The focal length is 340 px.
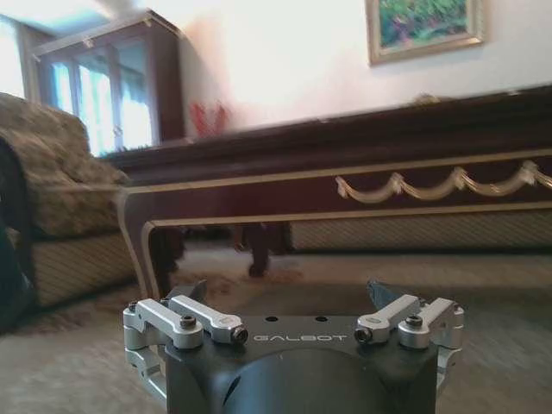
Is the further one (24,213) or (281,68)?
(281,68)

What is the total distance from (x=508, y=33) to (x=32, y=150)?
3.041m

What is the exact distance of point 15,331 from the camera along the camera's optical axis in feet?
3.410

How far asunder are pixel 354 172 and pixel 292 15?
2736 millimetres

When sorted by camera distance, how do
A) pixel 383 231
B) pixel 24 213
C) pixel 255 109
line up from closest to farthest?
pixel 24 213 → pixel 383 231 → pixel 255 109

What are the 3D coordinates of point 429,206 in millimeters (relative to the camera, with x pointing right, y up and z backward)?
(304, 6, -649)

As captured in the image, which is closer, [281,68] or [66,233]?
[66,233]

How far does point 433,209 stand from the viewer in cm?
64.6

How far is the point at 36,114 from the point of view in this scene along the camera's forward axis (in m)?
1.763

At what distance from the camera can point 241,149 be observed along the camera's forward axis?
0.760 metres

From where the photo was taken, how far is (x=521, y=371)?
0.630m

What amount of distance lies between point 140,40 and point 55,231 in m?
2.488

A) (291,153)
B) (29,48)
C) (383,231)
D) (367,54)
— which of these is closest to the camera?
(291,153)

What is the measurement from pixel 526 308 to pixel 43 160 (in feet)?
6.552

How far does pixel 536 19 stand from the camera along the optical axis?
2.275m

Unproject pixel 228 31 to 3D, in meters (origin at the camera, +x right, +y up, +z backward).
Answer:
(-0.399, 1.670, -3.138)

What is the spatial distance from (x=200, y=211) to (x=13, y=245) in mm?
670

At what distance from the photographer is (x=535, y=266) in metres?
1.395

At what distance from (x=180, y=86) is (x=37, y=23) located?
1.705 meters

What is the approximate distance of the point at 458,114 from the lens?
0.595 m

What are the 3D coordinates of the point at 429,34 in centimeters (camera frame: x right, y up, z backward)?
(118.8, 132.1, -252.0)

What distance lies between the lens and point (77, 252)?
126.1 centimetres

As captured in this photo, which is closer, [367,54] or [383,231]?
[383,231]
